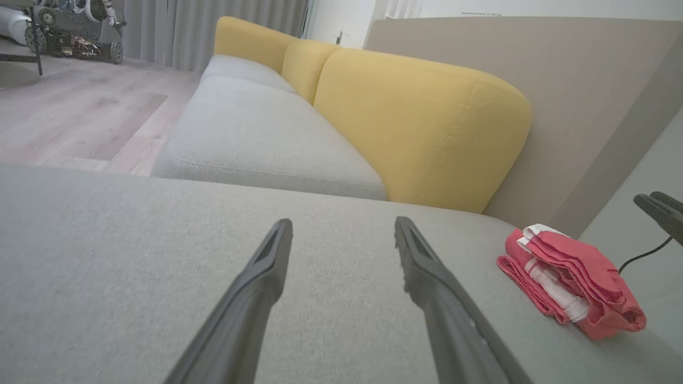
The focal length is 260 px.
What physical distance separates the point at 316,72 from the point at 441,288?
171.9 centimetres

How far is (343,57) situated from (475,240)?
113.9 centimetres

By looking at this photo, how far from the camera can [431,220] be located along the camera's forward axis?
1.629 ft

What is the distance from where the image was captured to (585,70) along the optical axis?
624mm

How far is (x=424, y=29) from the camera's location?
47.58 inches

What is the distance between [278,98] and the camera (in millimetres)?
1156

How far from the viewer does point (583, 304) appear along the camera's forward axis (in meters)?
0.336

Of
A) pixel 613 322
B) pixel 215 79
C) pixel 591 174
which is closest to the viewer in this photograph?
pixel 613 322

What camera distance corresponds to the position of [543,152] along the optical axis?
707 millimetres

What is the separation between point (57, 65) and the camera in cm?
184.1

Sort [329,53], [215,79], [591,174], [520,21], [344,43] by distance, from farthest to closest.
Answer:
1. [344,43]
2. [329,53]
3. [215,79]
4. [520,21]
5. [591,174]

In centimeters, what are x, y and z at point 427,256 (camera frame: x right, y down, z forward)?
(2.7, 1.7, 8.3)

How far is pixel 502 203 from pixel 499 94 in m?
0.341

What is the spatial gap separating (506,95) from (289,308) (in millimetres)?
699

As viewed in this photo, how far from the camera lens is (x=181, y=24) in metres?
2.788

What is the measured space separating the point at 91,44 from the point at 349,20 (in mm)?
2298

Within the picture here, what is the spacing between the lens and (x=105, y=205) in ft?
0.929

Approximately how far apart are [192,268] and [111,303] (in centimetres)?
6.4

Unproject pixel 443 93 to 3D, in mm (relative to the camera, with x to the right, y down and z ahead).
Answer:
(256, -279, 653)

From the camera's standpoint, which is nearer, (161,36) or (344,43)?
(344,43)

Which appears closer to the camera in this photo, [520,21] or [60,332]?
[60,332]

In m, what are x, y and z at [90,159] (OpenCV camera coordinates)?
(-0.972, -0.171, 0.970)

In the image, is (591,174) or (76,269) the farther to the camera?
(591,174)
